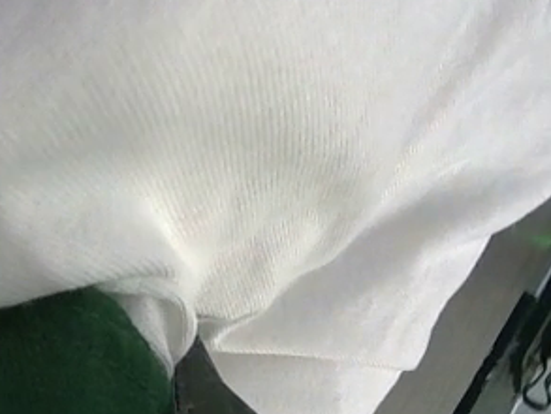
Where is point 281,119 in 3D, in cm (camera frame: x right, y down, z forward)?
(0.1, -1.3, 11.1)

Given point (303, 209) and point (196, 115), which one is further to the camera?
point (303, 209)

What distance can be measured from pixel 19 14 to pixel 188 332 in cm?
5.7

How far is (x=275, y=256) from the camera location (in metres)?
0.133

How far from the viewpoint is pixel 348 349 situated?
0.178 m

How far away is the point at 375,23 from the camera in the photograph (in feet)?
0.384

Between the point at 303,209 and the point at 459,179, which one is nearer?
the point at 303,209

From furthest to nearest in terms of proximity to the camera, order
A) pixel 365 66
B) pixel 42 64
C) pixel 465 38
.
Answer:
pixel 465 38, pixel 365 66, pixel 42 64

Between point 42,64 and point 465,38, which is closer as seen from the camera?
point 42,64

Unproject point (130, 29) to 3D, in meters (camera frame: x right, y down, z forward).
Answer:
(-0.017, -0.021, 0.087)

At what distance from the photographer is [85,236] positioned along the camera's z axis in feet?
0.301

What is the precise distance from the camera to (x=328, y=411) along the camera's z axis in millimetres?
183

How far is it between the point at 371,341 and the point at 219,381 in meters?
0.082

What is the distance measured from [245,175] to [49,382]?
44 mm

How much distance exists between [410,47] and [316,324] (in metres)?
0.071

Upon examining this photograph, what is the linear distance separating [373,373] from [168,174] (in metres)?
0.112

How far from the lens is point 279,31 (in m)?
0.103

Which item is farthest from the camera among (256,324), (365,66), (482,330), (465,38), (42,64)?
(482,330)

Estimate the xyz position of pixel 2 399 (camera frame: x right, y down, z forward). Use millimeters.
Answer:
(-31, 22, 81)

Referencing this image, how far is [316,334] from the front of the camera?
17.3 cm

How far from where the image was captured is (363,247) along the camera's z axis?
173 mm

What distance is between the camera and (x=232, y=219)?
119 millimetres
